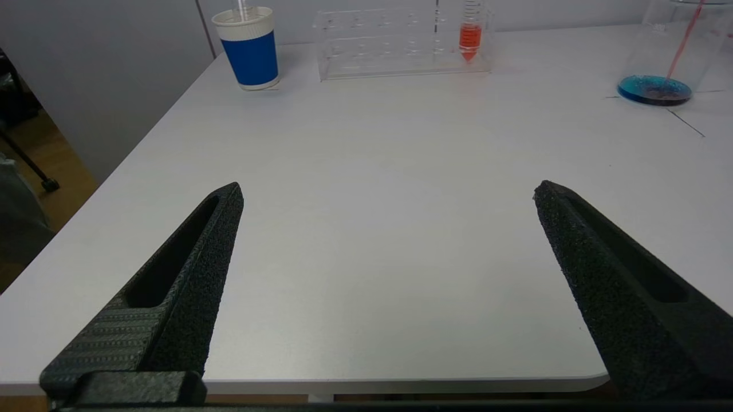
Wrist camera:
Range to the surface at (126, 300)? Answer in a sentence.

I'd estimate 7.4 centimeters.

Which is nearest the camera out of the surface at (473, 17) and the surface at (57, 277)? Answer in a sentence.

That would be the surface at (57, 277).

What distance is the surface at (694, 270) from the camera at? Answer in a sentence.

The surface at (694, 270) sits about 24.0 centimeters away.

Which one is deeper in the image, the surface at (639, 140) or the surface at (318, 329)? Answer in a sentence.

That's the surface at (639, 140).

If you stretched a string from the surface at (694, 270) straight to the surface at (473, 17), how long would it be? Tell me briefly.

About 51.3 centimeters apart.

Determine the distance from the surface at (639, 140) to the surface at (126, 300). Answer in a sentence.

They're about 42.9 centimeters apart.

